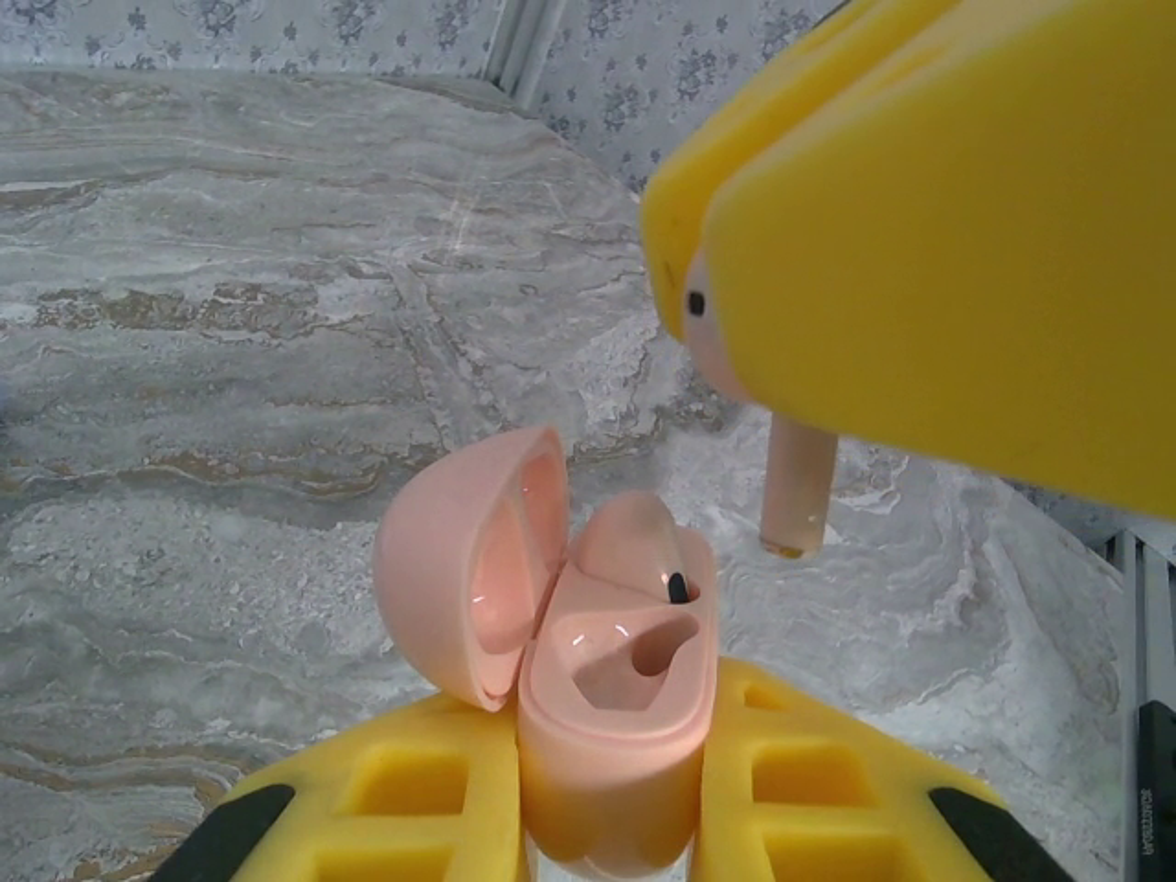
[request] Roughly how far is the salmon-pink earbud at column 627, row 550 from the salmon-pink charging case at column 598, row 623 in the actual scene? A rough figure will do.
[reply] 1 centimetre
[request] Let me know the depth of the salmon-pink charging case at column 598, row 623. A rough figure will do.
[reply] 8 centimetres
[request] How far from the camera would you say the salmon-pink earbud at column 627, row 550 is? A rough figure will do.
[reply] 9 centimetres
